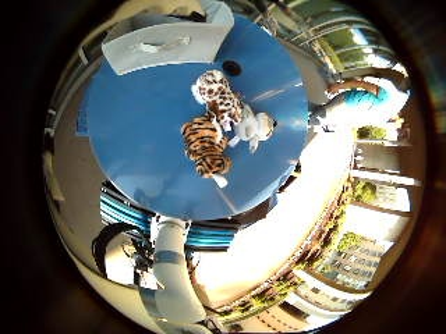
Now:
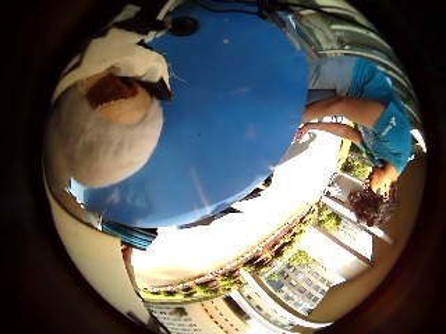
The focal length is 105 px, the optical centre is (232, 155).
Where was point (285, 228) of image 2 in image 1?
[326, 214]
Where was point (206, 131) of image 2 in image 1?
hidden
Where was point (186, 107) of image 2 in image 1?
hidden
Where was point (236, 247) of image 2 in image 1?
[285, 248]
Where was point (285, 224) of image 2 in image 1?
[324, 210]
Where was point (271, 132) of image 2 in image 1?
[296, 119]
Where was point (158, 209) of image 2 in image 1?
[251, 187]
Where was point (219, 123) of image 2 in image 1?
hidden
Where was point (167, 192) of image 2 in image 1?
[256, 170]
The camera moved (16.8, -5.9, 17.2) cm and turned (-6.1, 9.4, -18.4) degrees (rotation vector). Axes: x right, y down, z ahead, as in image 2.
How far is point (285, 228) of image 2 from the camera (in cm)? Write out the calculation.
Same point in image 1: (326, 214)
Lens distortion: too large to triangulate
Depth ≈ 399.0 cm
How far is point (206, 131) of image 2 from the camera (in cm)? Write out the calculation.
Same point in image 1: hidden, so can't triangulate
Depth ≈ 22.7 cm
